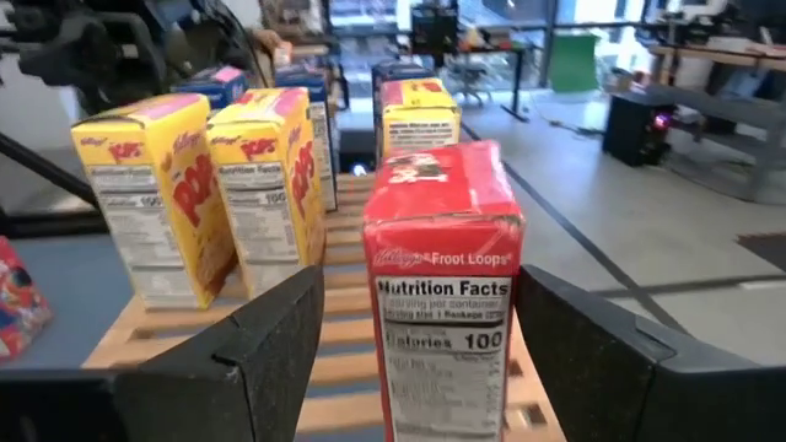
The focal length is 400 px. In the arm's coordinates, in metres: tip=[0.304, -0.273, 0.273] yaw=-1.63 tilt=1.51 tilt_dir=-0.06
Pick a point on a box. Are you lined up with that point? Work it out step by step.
Box: pixel (442, 289)
Where the gripper would land if lowered straight down: (427, 287)
Gap right in the picture ≈ 0.003 m
Gap up in the picture ≈ -0.006 m
Picture right, in the arm's axes = (cos(yaw), sin(yaw)) = (cos(-1.63), sin(-1.63)) = (-0.059, -0.998)
Picture up, in the arm's axes = (-sin(yaw), cos(yaw)) = (0.998, -0.059)
Move = gap right × picture right + gap up × picture up = 0.003 × (-0.059, -0.998) + (-0.006) × (0.998, -0.059) = (-0.006, -0.003) m
Target = tip + move = (0.304, -0.273) + (-0.006, -0.003) = (0.298, -0.276) m
Distance to move = √((-0.006)² + (-0.003)²) = 0.007 m
Lined up (within 0.02 m)? 0.007 < 0.02, so yes
